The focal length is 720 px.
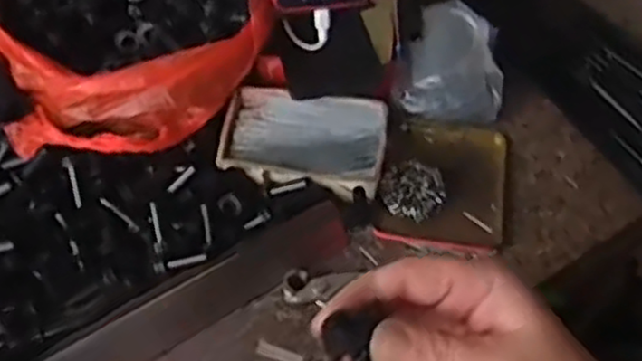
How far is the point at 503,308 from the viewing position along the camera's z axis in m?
0.280

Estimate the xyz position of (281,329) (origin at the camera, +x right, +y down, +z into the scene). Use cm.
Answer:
(-2.8, 10.6, 51.8)

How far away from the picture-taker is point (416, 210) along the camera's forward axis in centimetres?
55.8

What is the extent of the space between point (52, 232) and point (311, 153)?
0.201 meters

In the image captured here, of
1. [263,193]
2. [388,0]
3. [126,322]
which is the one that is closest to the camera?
[126,322]

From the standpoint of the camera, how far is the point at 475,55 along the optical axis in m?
0.618

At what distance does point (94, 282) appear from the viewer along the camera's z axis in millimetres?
524

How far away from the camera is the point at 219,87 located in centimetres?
55.0

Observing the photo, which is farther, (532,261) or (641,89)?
(641,89)

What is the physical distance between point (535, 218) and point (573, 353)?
0.287 metres

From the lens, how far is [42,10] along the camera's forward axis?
1.863 ft

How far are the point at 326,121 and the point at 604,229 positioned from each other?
240mm

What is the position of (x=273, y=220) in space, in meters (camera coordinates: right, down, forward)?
(-0.035, 0.029, 0.543)

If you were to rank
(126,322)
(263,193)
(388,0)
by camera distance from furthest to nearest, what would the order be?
1. (388,0)
2. (263,193)
3. (126,322)

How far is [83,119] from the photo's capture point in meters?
0.543

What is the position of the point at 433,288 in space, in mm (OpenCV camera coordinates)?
(44, 42, 283)

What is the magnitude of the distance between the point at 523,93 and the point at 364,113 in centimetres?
15.9

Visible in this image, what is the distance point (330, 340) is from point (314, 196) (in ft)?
0.936

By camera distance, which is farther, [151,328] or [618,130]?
[618,130]

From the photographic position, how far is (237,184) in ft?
1.847

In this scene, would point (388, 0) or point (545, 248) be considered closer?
point (545, 248)

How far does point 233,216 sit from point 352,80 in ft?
0.492

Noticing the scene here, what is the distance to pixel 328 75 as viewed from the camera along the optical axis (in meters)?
0.590
